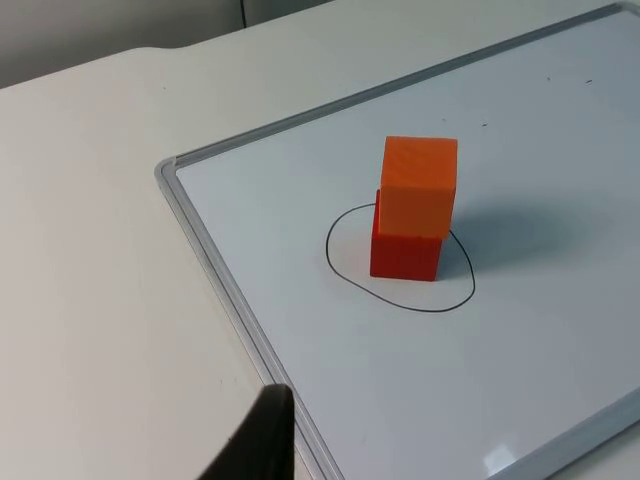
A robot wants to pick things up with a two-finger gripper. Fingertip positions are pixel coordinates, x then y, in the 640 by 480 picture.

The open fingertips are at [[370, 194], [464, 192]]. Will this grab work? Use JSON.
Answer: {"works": true}

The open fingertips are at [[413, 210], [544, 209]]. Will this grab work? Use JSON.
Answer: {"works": false, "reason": "finger_hits_object"}

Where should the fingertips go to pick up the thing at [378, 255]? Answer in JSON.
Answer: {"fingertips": [[366, 188], [469, 194]]}

